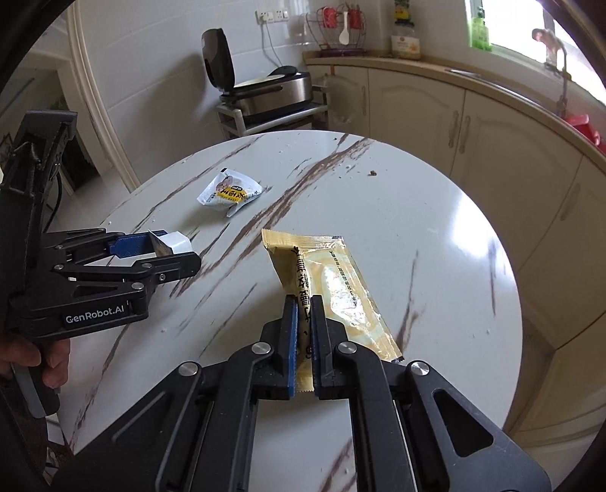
- What's the camera's distance to pixel 336,326? A rough figure will do. Don't use digits.
- Ninety-five millimetres
- What's the range from the camera to pixel 369,133? A rough figure will do. Don't use digits.
- Eight hundred twenty-nine millimetres
- pixel 320,196 further than 300 millimetres from cam
Yes or no?
- No
- what is distance of pixel 430,65 to the camera
A rough figure will do. Don't use digits.
- Five hundred eighty-two millimetres
- For the log: distance between pixel 225,119 and pixel 378,90? A rough figure will do. Don't use digits.
- Five hundred seventy-six millimetres
- How far from pixel 320,196 is pixel 369,133? A rough figure will do. Don't use digits.
- Seven hundred seventy-nine millimetres
- At what distance from the camera does pixel 378,90 appear? A rough figure will do. Don't use digits.
- Six hundred sixty-five millimetres
- How far would I have to move to get from pixel 336,326 to pixel 368,50 in a straight line? A rough figure will do. Don't use digits.
- One thousand two hundred twenty-four millimetres
